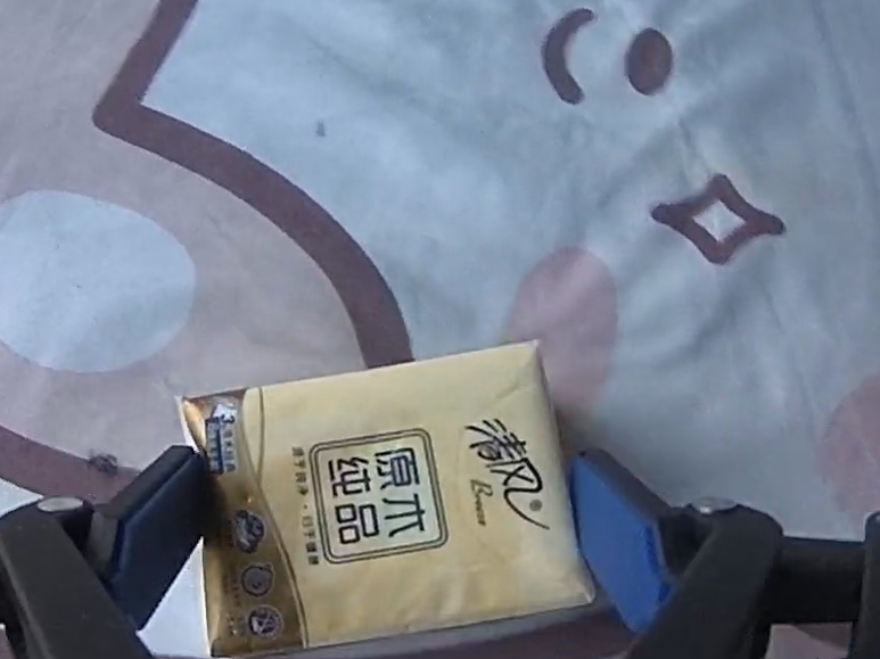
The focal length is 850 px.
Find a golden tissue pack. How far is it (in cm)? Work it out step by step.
Position in the image: (400, 499)
Edge pixels: (208, 531), (563, 472)
Span in pixels = √((563 - 208)² + (531 - 472)²) = 360 px
Physical span ≈ 6.1 cm
Distance from the camera = focal length × physical span / span in pixels = 850 × 6.1 / 360 = 14.4 cm
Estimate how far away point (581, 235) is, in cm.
20.8
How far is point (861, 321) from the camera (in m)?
0.201
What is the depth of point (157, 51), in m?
0.229
